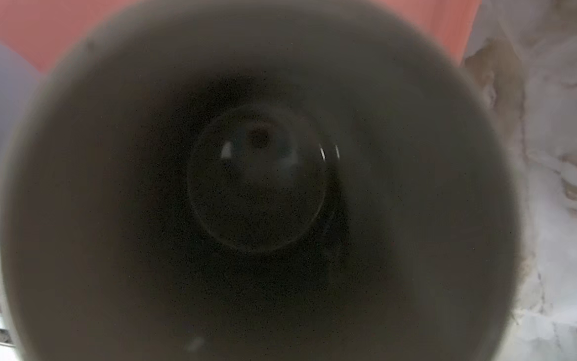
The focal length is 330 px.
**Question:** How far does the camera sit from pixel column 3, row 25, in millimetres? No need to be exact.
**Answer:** About 143 mm

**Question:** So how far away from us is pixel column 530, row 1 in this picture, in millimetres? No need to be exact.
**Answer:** About 164 mm

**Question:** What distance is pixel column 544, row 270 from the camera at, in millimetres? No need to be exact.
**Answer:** About 184 mm

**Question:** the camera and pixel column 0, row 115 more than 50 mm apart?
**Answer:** Yes

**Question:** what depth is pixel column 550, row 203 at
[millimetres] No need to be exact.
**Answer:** About 179 mm

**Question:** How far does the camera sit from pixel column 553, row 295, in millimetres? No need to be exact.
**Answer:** About 187 mm

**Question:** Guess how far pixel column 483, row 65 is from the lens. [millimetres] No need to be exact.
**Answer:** About 166 mm

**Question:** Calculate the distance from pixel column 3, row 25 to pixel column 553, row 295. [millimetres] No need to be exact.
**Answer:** About 296 mm

